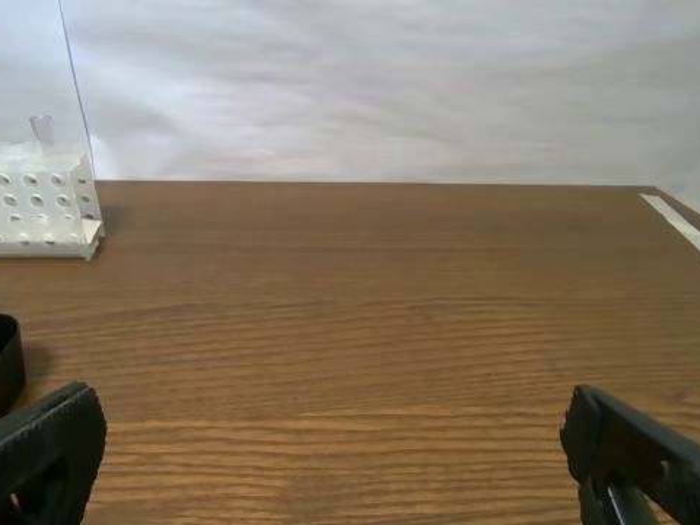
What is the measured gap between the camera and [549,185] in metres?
0.678

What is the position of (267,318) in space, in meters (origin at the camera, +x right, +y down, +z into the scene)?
(-0.068, 0.046, 0.389)

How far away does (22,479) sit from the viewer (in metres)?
0.070

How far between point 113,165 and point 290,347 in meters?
0.381

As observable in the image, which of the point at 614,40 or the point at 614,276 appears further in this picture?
the point at 614,40

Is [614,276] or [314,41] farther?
[314,41]

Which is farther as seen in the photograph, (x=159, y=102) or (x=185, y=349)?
(x=159, y=102)

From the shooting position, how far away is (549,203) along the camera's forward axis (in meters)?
0.630

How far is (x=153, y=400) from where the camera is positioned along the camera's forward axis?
30.8 cm

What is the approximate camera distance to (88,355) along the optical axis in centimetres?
33.6

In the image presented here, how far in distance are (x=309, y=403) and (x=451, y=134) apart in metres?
0.430

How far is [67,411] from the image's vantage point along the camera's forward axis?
0.083 metres

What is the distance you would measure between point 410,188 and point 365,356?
328mm

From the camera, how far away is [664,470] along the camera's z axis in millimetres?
67

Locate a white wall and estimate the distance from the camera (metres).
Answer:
(376, 88), 0.576 metres

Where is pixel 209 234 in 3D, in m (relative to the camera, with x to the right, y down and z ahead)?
(-0.148, -0.030, 0.495)

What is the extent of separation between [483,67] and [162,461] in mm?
539

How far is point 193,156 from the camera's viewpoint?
59.1 cm
